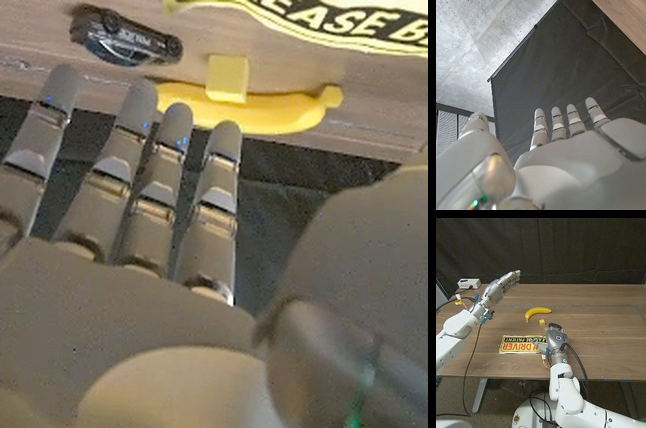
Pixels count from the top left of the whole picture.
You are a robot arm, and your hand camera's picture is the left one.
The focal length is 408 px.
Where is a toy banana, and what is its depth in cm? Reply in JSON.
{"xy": [291, 107], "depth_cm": 35.8}
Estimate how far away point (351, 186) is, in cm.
74.9
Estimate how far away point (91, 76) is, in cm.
42.4
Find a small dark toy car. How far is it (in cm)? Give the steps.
Pixel: (125, 32)
Edge pixels: (72, 20), (173, 63)
Span in pixels = √((173 - 72)² + (63 - 20)²) = 110 px
Actual span ≈ 6.8 cm
Distance = focal length × actual span / span in pixels = 408 × 6.8 / 110 = 25.2 cm
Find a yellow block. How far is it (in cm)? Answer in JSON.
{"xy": [225, 77], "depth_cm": 29.1}
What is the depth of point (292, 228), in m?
0.732
